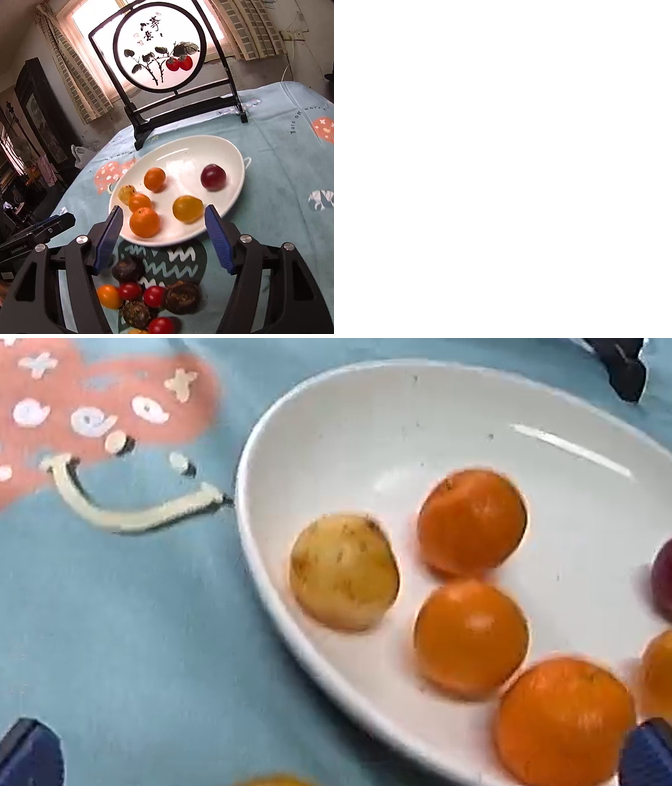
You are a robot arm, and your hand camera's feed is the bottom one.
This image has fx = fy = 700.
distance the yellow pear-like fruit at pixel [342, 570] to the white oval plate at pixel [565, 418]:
0.20 m
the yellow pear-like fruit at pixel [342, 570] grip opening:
0.04 m
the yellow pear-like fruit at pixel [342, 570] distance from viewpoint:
0.23 m
